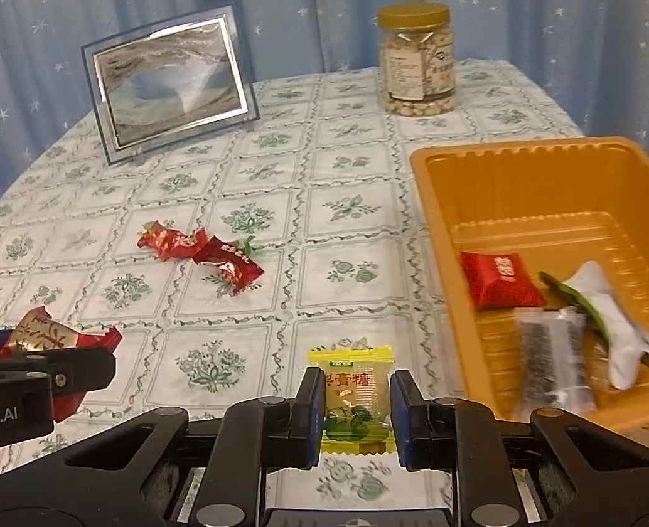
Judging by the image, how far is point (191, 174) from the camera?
0.538 m

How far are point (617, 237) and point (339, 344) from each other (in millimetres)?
258

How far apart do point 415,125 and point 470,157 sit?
0.201m

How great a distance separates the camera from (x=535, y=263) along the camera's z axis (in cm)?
34.5

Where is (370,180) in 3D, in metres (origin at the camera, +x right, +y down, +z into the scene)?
(0.046, -0.083, 0.466)

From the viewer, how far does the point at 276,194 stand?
1.544 feet

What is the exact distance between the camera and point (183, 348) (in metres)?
0.334

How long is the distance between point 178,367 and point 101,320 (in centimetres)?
10.3

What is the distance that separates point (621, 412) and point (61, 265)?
19.51 inches

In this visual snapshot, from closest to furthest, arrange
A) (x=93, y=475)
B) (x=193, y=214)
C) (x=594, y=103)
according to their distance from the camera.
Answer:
(x=93, y=475)
(x=193, y=214)
(x=594, y=103)

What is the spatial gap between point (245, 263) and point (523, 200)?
244 mm

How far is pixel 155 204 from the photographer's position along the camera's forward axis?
19.38 inches

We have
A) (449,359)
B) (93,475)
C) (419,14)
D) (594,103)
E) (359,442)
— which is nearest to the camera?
(93,475)

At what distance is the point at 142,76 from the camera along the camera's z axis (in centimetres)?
56.3

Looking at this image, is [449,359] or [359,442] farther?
[449,359]

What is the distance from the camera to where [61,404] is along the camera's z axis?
13.9 centimetres

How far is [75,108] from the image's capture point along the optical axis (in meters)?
0.876

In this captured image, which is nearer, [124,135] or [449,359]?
[449,359]

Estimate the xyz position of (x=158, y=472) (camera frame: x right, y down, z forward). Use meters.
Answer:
(-0.028, 0.035, 0.070)

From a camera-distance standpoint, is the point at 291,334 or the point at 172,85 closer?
the point at 291,334

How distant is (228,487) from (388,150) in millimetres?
482

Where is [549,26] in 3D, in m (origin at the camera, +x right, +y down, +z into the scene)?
(0.437, -0.475, 0.767)

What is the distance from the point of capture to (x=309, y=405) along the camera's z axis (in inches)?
4.00
